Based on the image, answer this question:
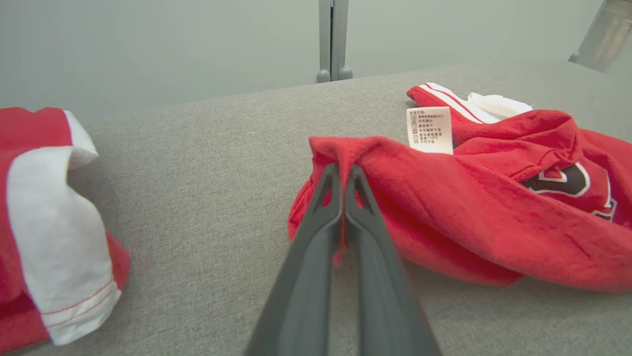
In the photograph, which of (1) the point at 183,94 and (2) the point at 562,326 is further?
(1) the point at 183,94

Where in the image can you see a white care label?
(429,129)

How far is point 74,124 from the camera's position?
0.775 feet

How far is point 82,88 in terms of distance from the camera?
1.987ft

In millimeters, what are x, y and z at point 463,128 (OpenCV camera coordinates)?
(139, -47, 249)

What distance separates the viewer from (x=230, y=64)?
0.669 meters

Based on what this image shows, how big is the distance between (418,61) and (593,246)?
80.1 cm

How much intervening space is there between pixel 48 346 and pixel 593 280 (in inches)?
12.28

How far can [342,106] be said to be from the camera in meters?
0.339

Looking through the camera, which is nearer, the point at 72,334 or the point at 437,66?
the point at 72,334

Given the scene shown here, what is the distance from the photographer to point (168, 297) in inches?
6.93

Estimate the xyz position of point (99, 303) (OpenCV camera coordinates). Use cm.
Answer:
(-10.7, 6.2, 14.3)

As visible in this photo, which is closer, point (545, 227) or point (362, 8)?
point (545, 227)

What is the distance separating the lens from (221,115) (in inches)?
13.12

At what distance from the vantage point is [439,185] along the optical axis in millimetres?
136

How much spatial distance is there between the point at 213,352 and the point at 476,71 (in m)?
0.515

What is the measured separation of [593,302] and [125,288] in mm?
302

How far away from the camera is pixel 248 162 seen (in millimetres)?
261
